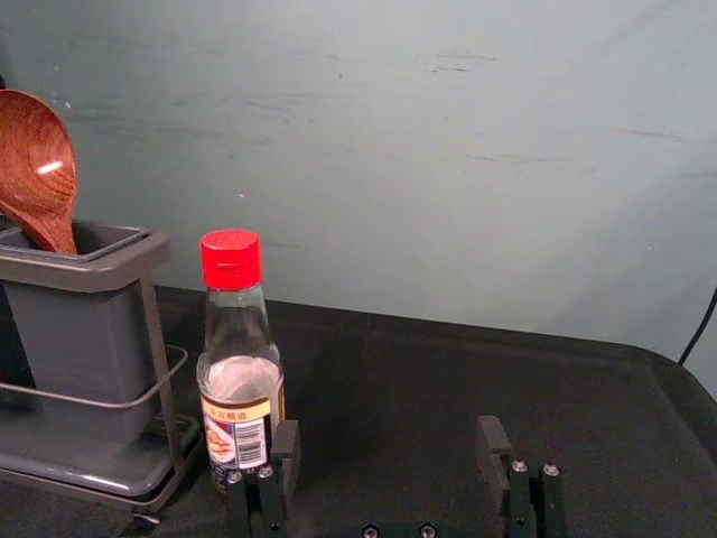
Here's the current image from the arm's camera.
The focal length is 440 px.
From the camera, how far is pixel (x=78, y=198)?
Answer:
35.2 inches from the camera.
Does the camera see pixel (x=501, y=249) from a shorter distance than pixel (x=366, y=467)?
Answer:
No.
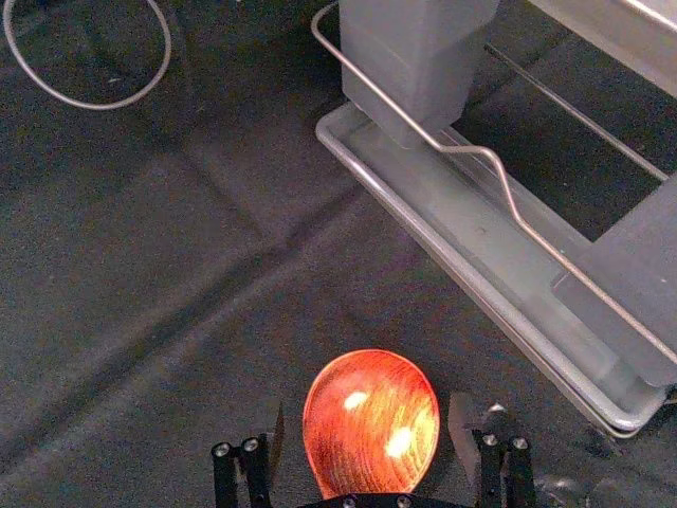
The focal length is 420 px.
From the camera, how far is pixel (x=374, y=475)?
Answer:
7.0 inches from the camera.
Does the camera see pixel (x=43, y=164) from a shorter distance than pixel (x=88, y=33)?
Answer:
Yes.
